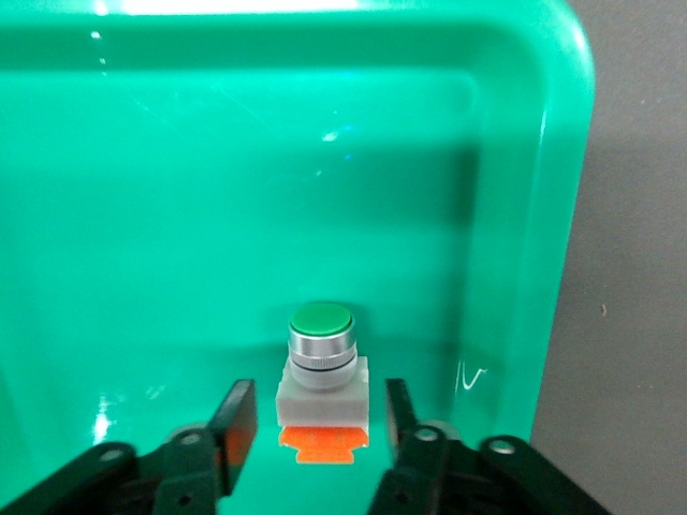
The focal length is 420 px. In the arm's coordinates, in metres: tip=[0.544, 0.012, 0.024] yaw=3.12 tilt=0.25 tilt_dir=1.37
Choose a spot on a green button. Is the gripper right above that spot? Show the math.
Green button: pixel (321, 381)
Spot straight below the gripper: (320, 419)
Offset right in the picture ≈ 0.002 m
Offset up in the picture ≈ 0.017 m
Picture right, in the arm's axes = (cos(yaw), sin(yaw)) = (cos(3.12), sin(3.12)) = (-1.000, 0.022)
Picture up, in the arm's axes = (-sin(yaw), cos(yaw)) = (-0.022, -1.000)
Move = offset right * picture right + offset up * picture up = 0.002 * (-1.000, 0.022) + 0.017 * (-0.022, -1.000) = (-0.002, -0.017) m
New position = tip + move = (0.544, 0.012) + (-0.002, -0.017) = (0.542, -0.005) m
Distance to move = sqrt((-0.002)^2 + (-0.017)^2) = 0.017 m
Lined up (within 0.02 m)? 0.017 < 0.02, so yes
